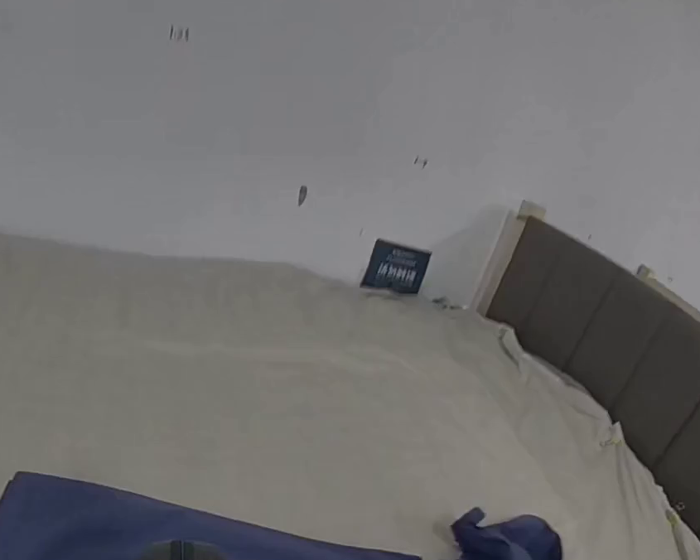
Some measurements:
Does the spot at pixel (38,16) appear deeper in the image than the spot at pixel (489,483)?
yes
Distance between the spot at pixel (106,272) and the spot at pixel (489,483) please
Give it in inches. No need to be exact.
A string stretched from the spot at pixel (106,272) to the spot at pixel (489,483) would measure 28 inches.
depth of the spot at pixel (109,192) relative to the spot at pixel (106,272), how much more
Give it in inches. No need to be exact.
The distance from the camera to the spot at pixel (109,192) exceeds that to the spot at pixel (106,272) by 5 inches.
Next, the distance between the spot at pixel (240,340) and the spot at pixel (120,325). Give it in inches. No need to be exact.
The spot at pixel (240,340) and the spot at pixel (120,325) are 7 inches apart.
I want to know how far the spot at pixel (120,325) is from the camera. Give it in inches. No need to be exact.
The distance from the camera to the spot at pixel (120,325) is 24 inches.
